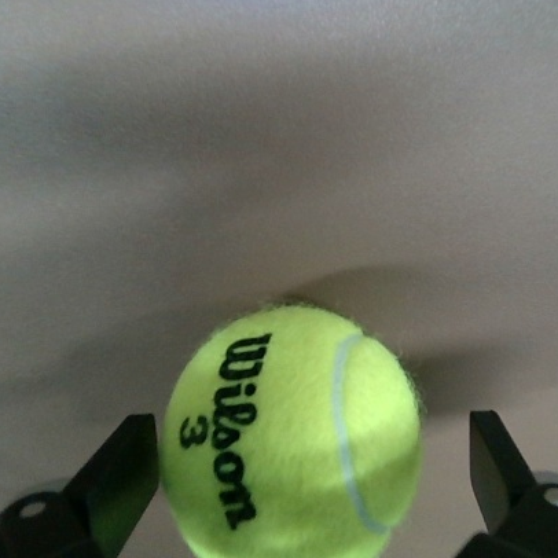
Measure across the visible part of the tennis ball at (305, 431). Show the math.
Real span ≈ 6.3 cm
Edges: (162, 431), (419, 431)
Span in pixels = 419 − 162 = 257 px
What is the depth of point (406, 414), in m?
0.134
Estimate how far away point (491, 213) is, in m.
0.156
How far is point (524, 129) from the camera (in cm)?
14.8
